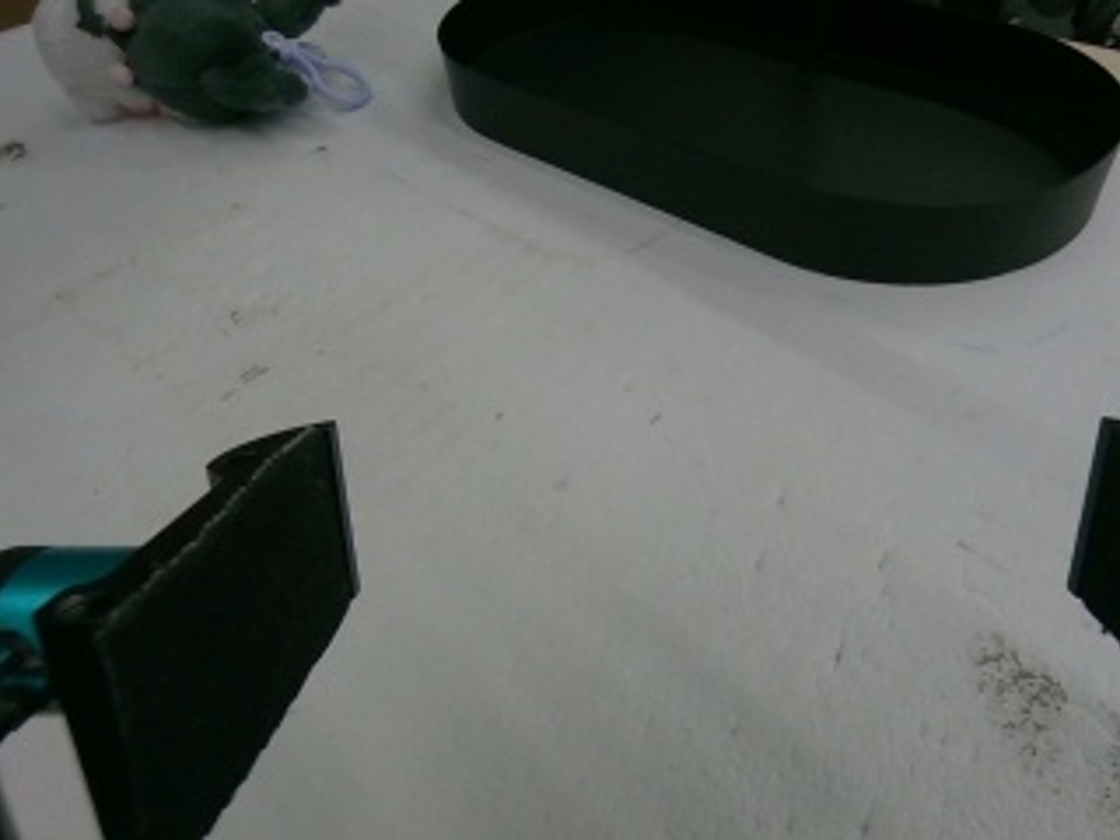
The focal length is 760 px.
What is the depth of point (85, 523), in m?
0.200
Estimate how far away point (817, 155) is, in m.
0.305
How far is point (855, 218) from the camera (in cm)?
23.5
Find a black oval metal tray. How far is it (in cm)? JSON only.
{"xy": [880, 134], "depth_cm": 31.3}
